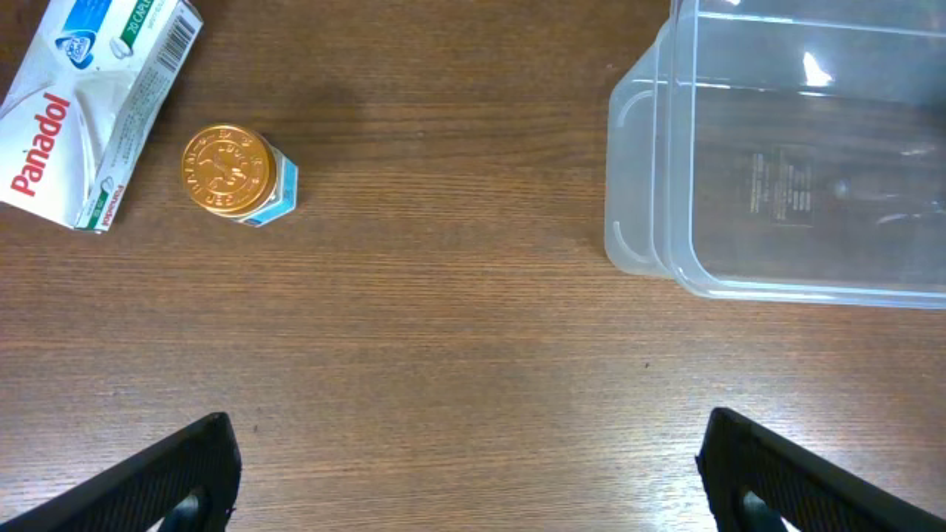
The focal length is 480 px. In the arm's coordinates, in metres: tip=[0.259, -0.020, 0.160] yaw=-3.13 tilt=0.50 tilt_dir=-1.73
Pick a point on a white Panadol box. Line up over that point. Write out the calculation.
White Panadol box: at (110, 46)
Going straight down, the gripper lands at: (444, 338)
Gap right in the picture ≈ -0.159 m
Gap up in the picture ≈ 0.140 m
Picture right, in the arm's axes = (cos(yaw), sin(yaw)) = (cos(-3.13), sin(-3.13)) = (-1.000, -0.012)
Picture up, in the arm's axes = (-sin(yaw), cos(yaw)) = (0.012, -1.000)
Move = gap right × picture right + gap up × picture up = -0.159 × (-1.000, -0.012) + 0.140 × (0.012, -1.000) = (0.161, -0.138) m
Goal = tip + move = (0.259, -0.020) + (0.161, -0.138) = (0.420, -0.158) m
Distance to move = √(0.161² + (-0.138)²) = 0.212 m
Lined up already (within 0.02 m)? 0.212 ≥ 0.02, so no
